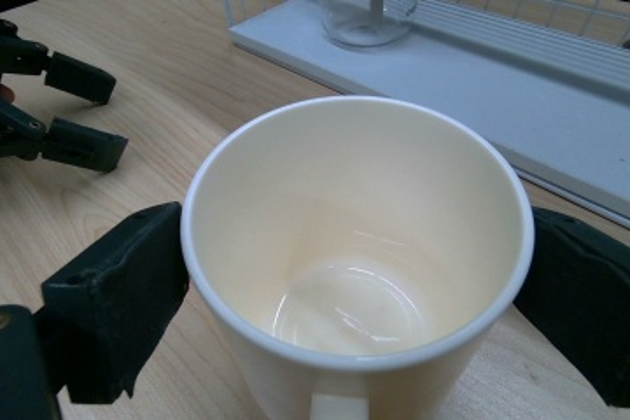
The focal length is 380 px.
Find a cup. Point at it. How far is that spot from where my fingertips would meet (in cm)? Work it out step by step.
Where the fingertips would meet: at (346, 232), depth ≈ 11.2 cm
Cup: at (356, 224), depth ≈ 14.4 cm
Ahead = object depth - fingertip depth = 14.4 - 11.2 = 3.2 cm
Right of the fingertips ≈ 0.6 cm
Down from the fingertips ≈ -0.1 cm
Straight-line distance = √(ahead² + right² + down²) = √(3.2² + 0.6² + (-0.1)²) = 3.3 cm
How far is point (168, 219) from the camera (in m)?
0.083
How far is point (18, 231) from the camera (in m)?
0.208
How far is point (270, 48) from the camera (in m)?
0.297
